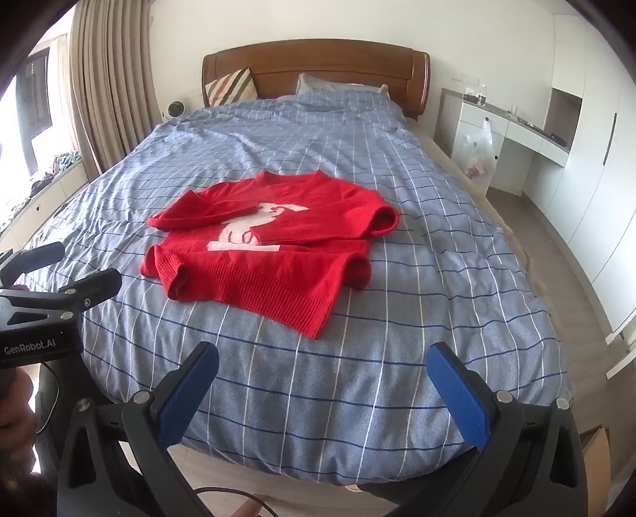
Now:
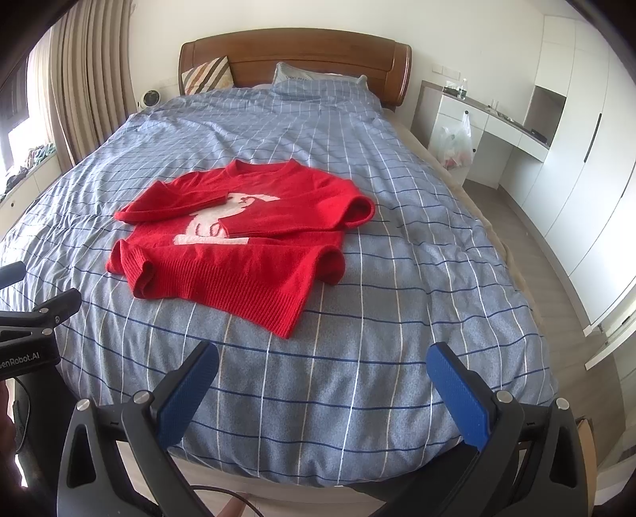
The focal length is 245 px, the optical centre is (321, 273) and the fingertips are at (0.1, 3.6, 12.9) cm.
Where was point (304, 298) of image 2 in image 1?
[333, 301]
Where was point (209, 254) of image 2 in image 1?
[242, 260]
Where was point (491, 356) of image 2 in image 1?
[509, 359]
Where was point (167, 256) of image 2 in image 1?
[202, 261]
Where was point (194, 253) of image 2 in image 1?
[227, 258]
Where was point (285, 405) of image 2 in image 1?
[311, 402]
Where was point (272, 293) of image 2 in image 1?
[303, 297]
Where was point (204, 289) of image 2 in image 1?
[238, 292]
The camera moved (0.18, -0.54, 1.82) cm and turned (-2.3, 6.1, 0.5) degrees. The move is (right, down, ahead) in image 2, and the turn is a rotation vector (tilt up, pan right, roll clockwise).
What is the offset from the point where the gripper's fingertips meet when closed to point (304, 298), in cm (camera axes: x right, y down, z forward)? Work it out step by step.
Same point in image 1: (333, 301)
Lens distortion: small
Without the rotation = (333, 301) rotated by (2.3, -6.1, -0.5) degrees = (307, 291)
Shift in y = 291 - 298 = -7 px, too small to triangulate
Depth ≈ 25.3 cm
Right of the camera = (x - centre x) * depth / focal length = (304 - 321) * 25.3 / 245 = -1.8 cm
Down from the camera = (y - centre y) * depth / focal length = (298 - 273) * 25.3 / 245 = 2.6 cm
Offset = (right, down, depth) - fingertips = (-1.8, 2.6, 25.3) - (0.1, 3.6, 12.9) = (-1.9, -1.0, 12.4) cm
Between the fingers? no
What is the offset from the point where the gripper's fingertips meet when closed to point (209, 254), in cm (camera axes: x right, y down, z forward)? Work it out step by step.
Same point in image 1: (242, 260)
Lens distortion: small
Without the rotation = (242, 260) rotated by (2.3, -6.1, -0.5) degrees = (212, 250)
Shift in y = 250 - 254 = -4 px, too small to triangulate
Depth ≈ 27.5 cm
Right of the camera ≈ -13.5 cm
Down from the camera ≈ -2.3 cm
Offset = (right, down, depth) - fingertips = (-13.5, -2.3, 27.5) - (0.1, 3.6, 12.9) = (-13.6, -5.9, 14.6) cm
Between the fingers? no
